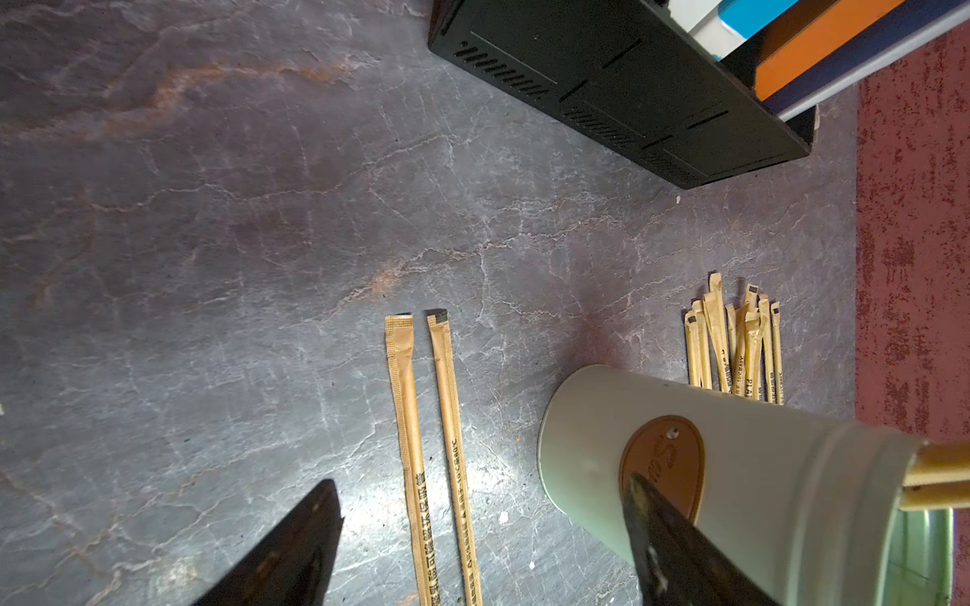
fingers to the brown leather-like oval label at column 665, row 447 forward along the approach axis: 5.5 centimeters
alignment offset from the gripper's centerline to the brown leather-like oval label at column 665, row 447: Right by 8.9 centimeters and down by 4.6 centimeters
